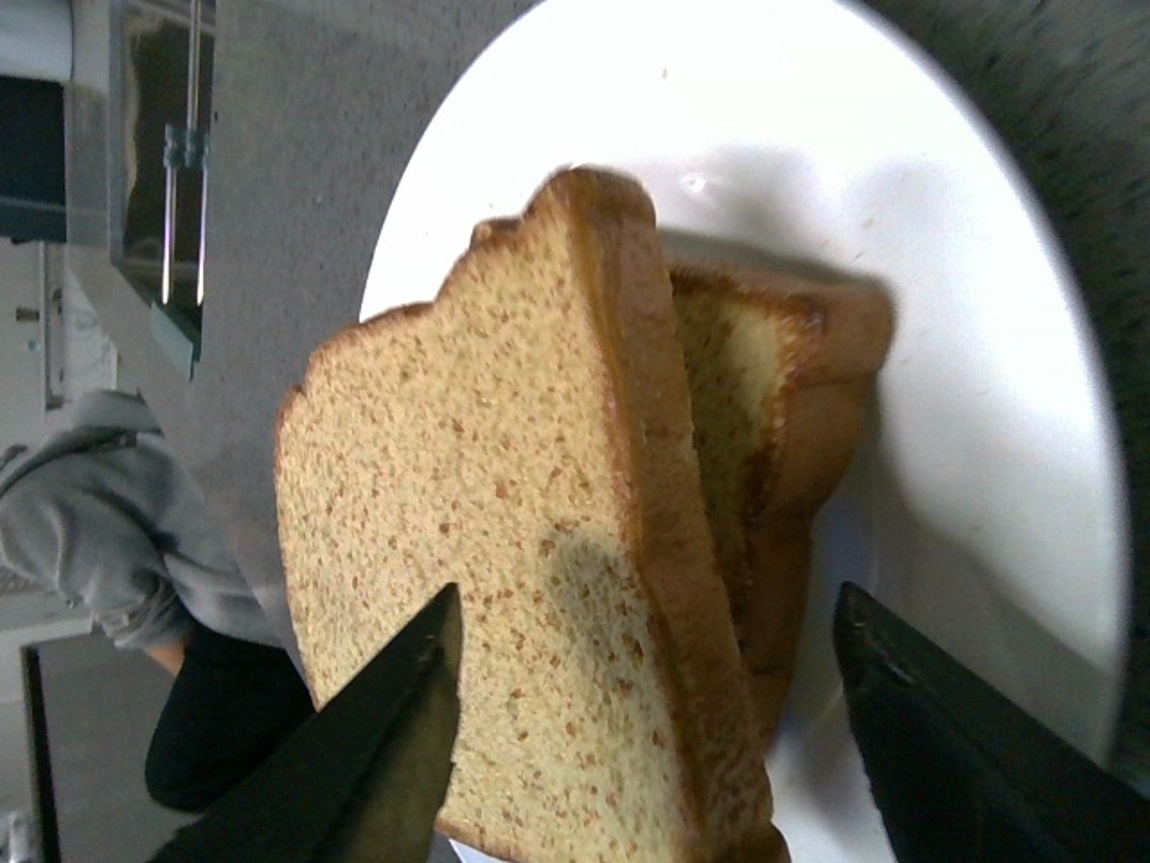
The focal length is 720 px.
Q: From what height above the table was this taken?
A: 4.8 inches
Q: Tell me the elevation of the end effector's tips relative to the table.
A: 2.1 inches
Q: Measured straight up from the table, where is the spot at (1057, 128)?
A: 0.0 inches
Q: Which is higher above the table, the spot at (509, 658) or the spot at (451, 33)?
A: the spot at (509, 658)
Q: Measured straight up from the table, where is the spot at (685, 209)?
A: 0.7 inches
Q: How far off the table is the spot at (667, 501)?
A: 2.0 inches
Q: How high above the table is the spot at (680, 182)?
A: 0.8 inches
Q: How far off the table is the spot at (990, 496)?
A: 0.7 inches
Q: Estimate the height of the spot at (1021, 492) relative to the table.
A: 0.8 inches
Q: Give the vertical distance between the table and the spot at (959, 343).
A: 0.8 inches
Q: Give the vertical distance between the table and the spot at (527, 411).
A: 2.3 inches
